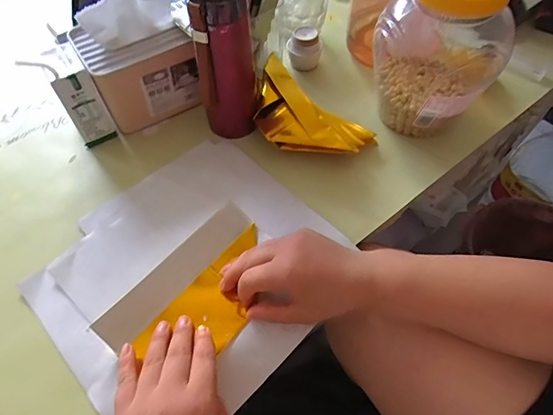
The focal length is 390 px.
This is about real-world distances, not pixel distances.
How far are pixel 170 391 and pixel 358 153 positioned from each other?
1.105 ft

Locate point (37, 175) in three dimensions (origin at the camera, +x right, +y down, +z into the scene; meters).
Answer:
(-0.305, -0.041, 0.503)

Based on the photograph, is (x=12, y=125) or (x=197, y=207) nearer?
(x=197, y=207)

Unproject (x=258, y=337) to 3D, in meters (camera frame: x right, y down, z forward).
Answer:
(-0.017, 0.126, 0.381)

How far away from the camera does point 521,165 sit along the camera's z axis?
3.172ft

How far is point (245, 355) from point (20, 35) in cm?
63.0

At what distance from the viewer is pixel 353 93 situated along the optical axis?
0.570 meters

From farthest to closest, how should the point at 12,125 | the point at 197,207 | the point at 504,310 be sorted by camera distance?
the point at 12,125 > the point at 197,207 > the point at 504,310

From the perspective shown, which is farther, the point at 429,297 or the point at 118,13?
the point at 118,13

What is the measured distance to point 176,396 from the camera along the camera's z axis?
29.8 cm

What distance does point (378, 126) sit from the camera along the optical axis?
1.754 feet

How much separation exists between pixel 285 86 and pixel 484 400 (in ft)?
1.322

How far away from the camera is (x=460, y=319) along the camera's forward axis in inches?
13.95

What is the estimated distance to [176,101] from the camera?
1.770 ft

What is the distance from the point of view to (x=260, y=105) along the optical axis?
50.8 centimetres

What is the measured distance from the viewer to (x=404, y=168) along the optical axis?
0.493 meters

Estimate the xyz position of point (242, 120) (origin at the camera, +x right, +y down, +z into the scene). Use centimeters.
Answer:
(-4.3, -11.1, 49.9)

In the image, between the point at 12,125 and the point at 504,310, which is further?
the point at 12,125

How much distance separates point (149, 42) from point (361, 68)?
0.301 m

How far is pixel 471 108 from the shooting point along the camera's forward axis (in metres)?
0.526

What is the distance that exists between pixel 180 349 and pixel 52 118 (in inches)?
15.89

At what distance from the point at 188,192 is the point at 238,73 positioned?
5.93 inches

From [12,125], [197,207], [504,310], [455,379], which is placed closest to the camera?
[504,310]
